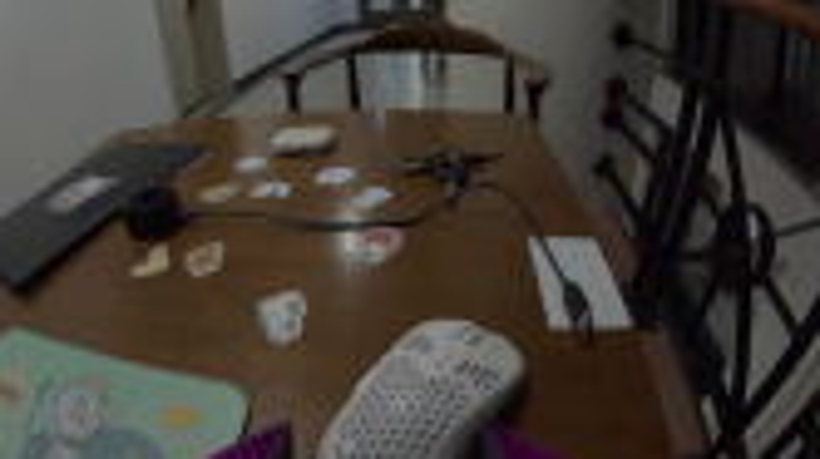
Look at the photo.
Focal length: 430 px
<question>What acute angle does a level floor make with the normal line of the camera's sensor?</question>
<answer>33 degrees</answer>
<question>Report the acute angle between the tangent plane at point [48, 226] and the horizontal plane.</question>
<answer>2 degrees</answer>
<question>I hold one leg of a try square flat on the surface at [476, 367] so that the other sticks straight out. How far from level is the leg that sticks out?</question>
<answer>66 degrees</answer>
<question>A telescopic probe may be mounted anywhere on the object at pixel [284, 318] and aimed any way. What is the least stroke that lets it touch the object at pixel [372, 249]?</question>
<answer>5.4 cm</answer>
